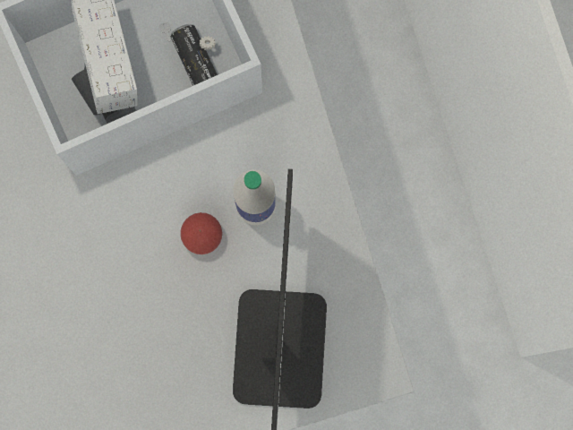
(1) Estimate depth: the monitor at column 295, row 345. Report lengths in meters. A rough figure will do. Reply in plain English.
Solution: The monitor at column 295, row 345 lies at roughly 2.5 meters from the camera.
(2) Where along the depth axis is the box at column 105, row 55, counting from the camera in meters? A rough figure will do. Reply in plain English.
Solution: The distance between the camera and the box at column 105, row 55 comes out to 2.3 meters.
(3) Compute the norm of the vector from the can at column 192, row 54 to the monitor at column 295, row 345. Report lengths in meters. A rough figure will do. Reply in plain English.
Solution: A string stretched from the can at column 192, row 54 to the monitor at column 295, row 345 would measure 0.6 meters.
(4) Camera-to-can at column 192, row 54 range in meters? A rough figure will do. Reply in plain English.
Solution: The camera sees the can at column 192, row 54 at a depth of 2.5 meters.
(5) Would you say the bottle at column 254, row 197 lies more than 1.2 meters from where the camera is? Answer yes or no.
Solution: yes
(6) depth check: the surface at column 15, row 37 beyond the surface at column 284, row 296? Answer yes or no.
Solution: yes
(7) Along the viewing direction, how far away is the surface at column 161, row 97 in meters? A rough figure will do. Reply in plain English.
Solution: Relative to the camera, the surface at column 161, row 97 sits at a depth of 2.5 meters.
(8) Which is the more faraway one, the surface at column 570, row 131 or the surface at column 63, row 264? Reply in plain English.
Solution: Of the two, the surface at column 570, row 131 and the surface at column 63, row 264, the farther is the surface at column 63, row 264.
